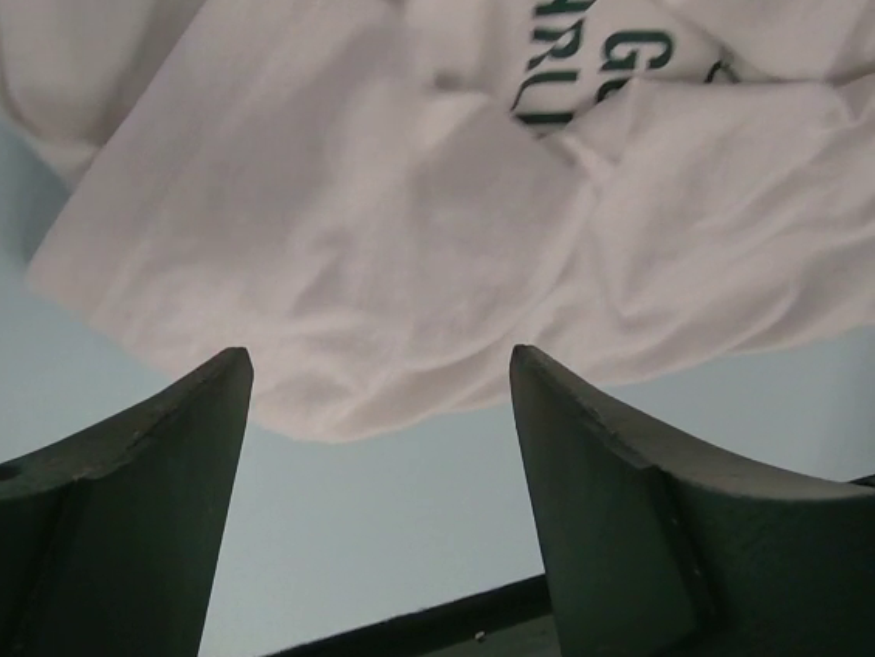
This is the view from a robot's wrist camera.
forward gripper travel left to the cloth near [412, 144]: 84 millimetres
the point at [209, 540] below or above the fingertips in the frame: below
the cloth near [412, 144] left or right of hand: right
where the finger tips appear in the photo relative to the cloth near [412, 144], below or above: below
